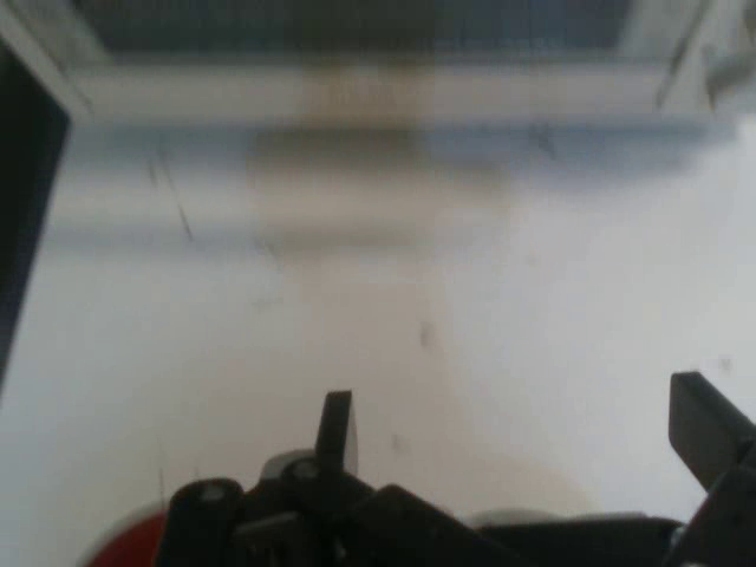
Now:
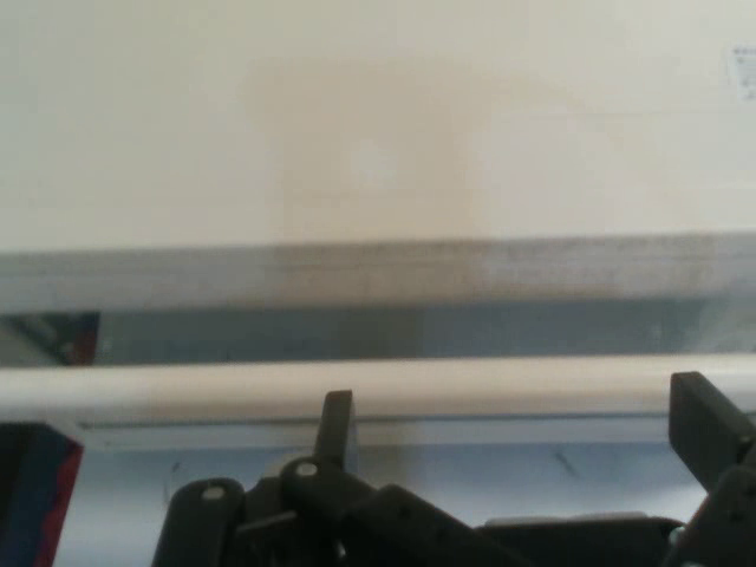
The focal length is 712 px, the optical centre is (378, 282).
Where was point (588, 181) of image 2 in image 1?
out of view
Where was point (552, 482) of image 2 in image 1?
[536, 166]
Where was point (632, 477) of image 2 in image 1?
[619, 163]
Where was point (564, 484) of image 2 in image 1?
[548, 169]
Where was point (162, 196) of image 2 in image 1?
out of view
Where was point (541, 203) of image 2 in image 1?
out of view
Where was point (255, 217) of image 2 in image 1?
out of view
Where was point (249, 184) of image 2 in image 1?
out of view
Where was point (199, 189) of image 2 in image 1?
out of view
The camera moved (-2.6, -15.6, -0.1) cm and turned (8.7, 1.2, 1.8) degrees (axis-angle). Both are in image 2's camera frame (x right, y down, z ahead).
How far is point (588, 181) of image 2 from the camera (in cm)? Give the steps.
Same point in image 1: out of view, so can't triangulate
Depth: about 28.0 cm
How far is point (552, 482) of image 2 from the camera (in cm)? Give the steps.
Same point in image 1: (536, 166)
Lens distortion: small
With the camera's turn undone = (536, 166) rotated by (-8.7, -1.2, -1.8) degrees = (516, 271)
Shift in y = 271 - 482 = -211 px
Pixels from centre = 271 - 282 = -11 px
Depth = (focal length * move down - pixels from centre * move ahead) / shift = (712 * (-15.6) - (-11) * (-0.1)) / (-211) = (-11107.2 - 1.1) / (-211) = -11108.3 / (-211) = 52.6 cm
